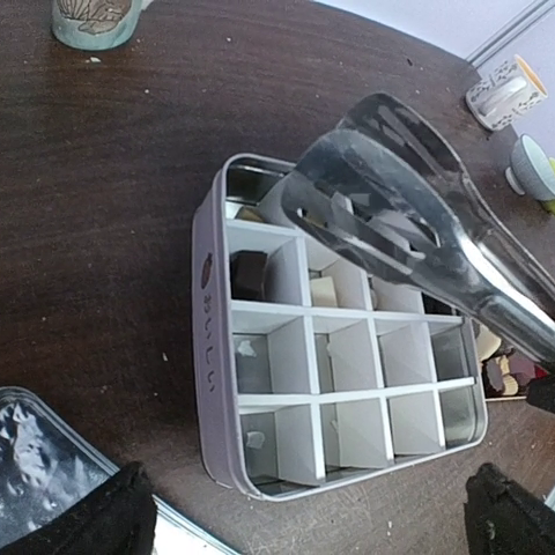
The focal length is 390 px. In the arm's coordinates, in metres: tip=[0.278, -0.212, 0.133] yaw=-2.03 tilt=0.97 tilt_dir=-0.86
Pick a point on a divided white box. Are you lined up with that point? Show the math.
Divided white box: at (318, 398)
Spot straight below the gripper: (195, 468)
Error right in the picture ≈ 0.046 m
Error up in the picture ≈ 0.038 m
Picture right, in the arm's axes = (cos(yaw), sin(yaw)) = (cos(-2.03), sin(-2.03)) = (-0.443, -0.896)
Picture up, in the arm's axes = (-sin(yaw), cos(yaw)) = (0.896, -0.443)
Move = error right · picture right + error up · picture up = 0.046 · (-0.443, -0.896) + 0.038 · (0.896, -0.443) = (0.014, -0.058) m
New position = tip + move = (0.278, -0.212) + (0.014, -0.058) = (0.292, -0.270) m
Length of the move = √(0.014² + (-0.058)²) = 0.060 m
Lined up (within 0.02 m)? 0.060 ≥ 0.02, so no
